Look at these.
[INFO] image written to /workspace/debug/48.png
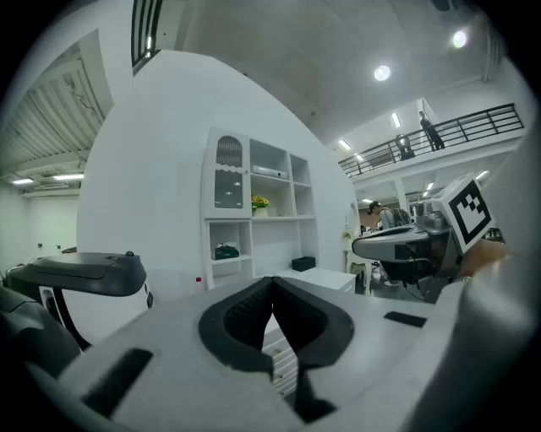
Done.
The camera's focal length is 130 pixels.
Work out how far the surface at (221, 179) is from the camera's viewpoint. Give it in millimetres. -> 747 millimetres.
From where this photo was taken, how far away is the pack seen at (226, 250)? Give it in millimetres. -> 747 millimetres.
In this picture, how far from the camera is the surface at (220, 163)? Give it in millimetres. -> 753 millimetres.
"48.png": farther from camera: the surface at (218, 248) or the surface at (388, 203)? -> The surface at (388, 203).
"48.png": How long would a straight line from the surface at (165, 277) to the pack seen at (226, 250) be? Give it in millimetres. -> 500 millimetres.
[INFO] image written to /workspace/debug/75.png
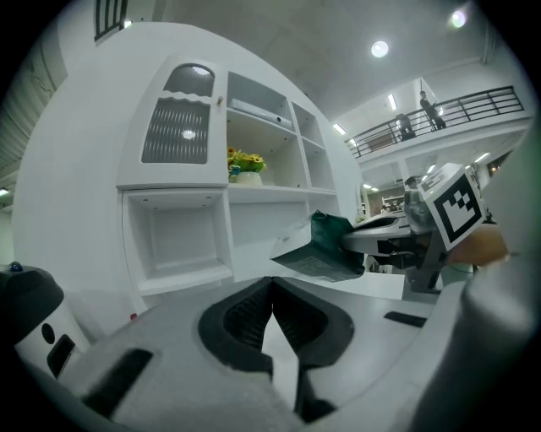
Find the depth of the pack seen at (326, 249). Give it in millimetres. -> 161 millimetres.
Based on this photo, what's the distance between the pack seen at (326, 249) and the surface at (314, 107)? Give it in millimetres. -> 2191 millimetres.
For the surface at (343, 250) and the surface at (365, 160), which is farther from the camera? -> The surface at (365, 160).
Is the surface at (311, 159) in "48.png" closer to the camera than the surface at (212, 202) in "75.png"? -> Nope.
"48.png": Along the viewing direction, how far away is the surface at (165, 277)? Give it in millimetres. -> 677 millimetres.
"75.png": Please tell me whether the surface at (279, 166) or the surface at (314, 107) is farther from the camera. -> The surface at (314, 107).
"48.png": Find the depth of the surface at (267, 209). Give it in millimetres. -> 1198 millimetres.
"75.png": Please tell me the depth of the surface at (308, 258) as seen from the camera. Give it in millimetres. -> 179 millimetres.
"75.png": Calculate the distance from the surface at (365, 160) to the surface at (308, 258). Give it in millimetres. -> 5075 millimetres.
